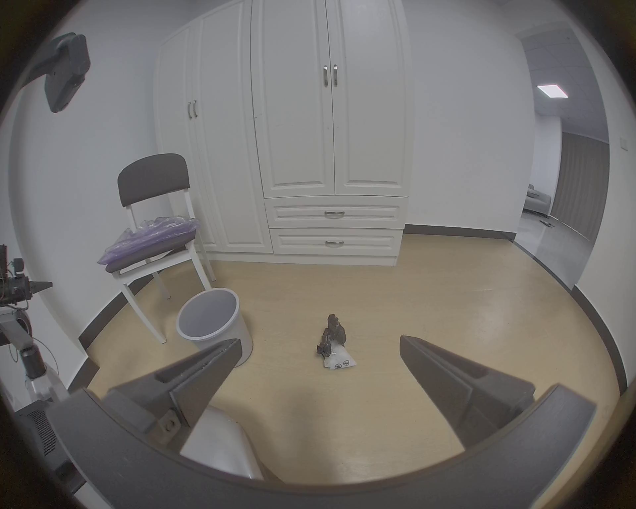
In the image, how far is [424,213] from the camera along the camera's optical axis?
1.359 meters

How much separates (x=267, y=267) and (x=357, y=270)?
586mm

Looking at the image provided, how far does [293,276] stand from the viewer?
3.375 ft

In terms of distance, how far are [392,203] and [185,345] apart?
4.025ft

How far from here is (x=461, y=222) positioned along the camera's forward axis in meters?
1.327

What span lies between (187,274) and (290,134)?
1.165 meters

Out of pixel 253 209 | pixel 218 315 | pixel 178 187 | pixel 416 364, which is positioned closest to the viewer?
pixel 416 364

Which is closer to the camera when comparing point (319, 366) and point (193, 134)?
point (319, 366)

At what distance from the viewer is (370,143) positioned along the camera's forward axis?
0.719 metres

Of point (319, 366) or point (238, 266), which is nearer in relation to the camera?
point (319, 366)

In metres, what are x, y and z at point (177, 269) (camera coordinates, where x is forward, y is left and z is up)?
(1.138, 1.136, -0.120)

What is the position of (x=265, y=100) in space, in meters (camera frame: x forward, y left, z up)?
(0.652, 0.262, 0.768)

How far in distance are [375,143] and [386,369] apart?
961 millimetres

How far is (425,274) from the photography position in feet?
3.139

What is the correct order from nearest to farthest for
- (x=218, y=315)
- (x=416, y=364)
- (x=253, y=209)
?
(x=416, y=364), (x=218, y=315), (x=253, y=209)

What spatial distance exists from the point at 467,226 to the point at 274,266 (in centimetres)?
178.6

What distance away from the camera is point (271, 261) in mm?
1157

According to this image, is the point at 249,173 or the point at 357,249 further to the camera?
the point at 357,249

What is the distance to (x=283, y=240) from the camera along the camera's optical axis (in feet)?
3.462

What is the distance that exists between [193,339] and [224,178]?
34.37 inches

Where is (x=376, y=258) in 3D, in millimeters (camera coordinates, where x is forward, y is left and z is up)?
(1040, -365, -23)

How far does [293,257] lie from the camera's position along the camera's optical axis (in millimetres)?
1115

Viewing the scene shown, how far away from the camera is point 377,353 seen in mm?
577
